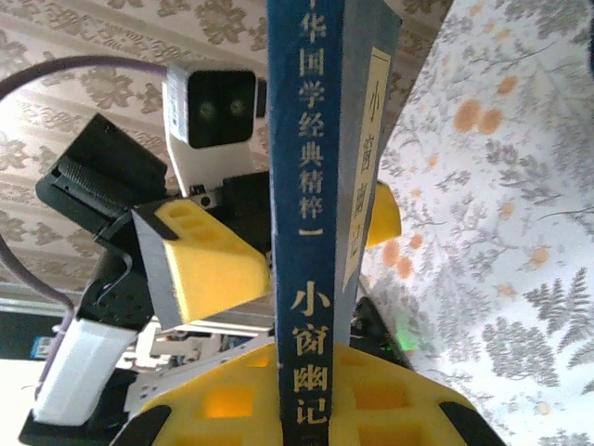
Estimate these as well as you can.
Query: Depth estimate for the point at (104, 123), please. No need to be exact.
Result: Approx. 24 cm.
Query: Which one is more in the foreground, the point at (105, 297) or the point at (563, 33)?
Result: The point at (105, 297).
Query: Pick the farther one: the point at (498, 184) or the point at (413, 19).
Result: The point at (413, 19).
Query: does the point at (549, 18) sit closer to the lens than the point at (81, 33) does
Result: Yep.
